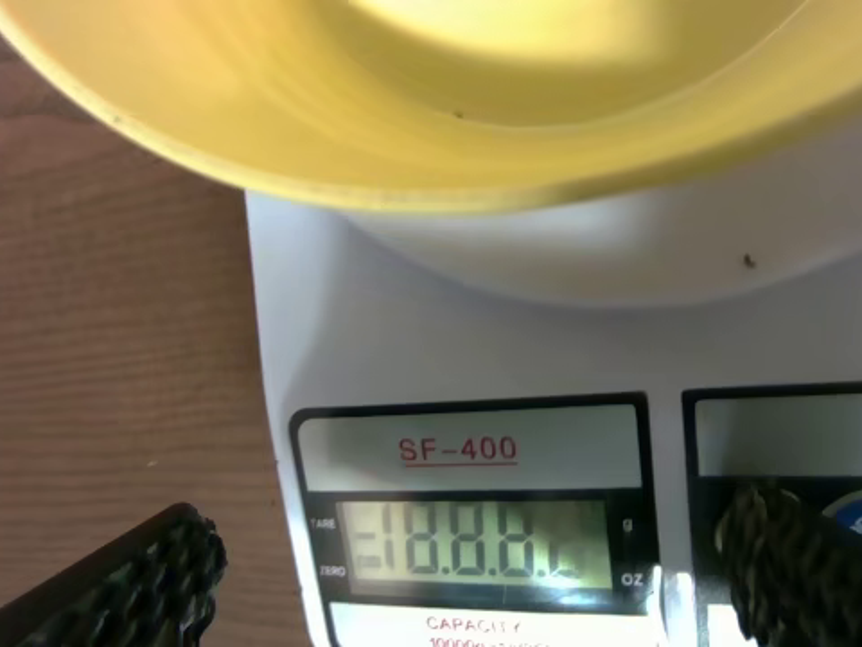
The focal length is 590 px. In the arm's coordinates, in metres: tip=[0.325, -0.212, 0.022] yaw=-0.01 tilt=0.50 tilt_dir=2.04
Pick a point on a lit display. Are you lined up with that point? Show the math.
Lit display: at (482, 538)
Going straight down, the gripper lands at: (479, 506)
Error right in the image: about 0.000 m
Error up in the image: about -0.006 m
Image right, in the arm's axes = (cos(yaw), sin(yaw)) = (cos(-0.01), sin(-0.01)) = (1.000, -0.010)
Image up, in the arm's axes = (-sin(yaw), cos(yaw)) = (0.010, 1.000)
Move = error right * image right + error up * image up = 0.000 * (1.000, -0.010) + (-0.006) * (0.010, 1.000) = (0.000, -0.006) m
Target = tip + move = (0.325, -0.212) + (0.000, -0.006) = (0.325, -0.218) m
Distance to move = sqrt(0.000^2 + (-0.006)^2) = 0.006 m
Lined up (within 0.02 m)? 0.006 < 0.02, so yes
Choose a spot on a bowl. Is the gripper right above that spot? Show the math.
Bowl: at (482, 90)
Going straight down, the gripper lands at: (479, 506)
Error right in the image: about 0.004 m
Error up in the image: about 0.068 m
Image right, in the arm's axes = (cos(yaw), sin(yaw)) = (cos(-0.01), sin(-0.01)) = (1.000, -0.010)
Image up, in the arm's axes = (-sin(yaw), cos(yaw)) = (0.010, 1.000)
Move = error right * image right + error up * image up = 0.004 * (1.000, -0.010) + 0.068 * (0.010, 1.000) = (0.005, 0.068) m
Target = tip + move = (0.325, -0.212) + (0.005, 0.068) = (0.330, -0.144) m
Distance to move = sqrt(0.005^2 + 0.068^2) = 0.068 m
Lined up (within 0.02 m)? 0.068 >= 0.02, so no
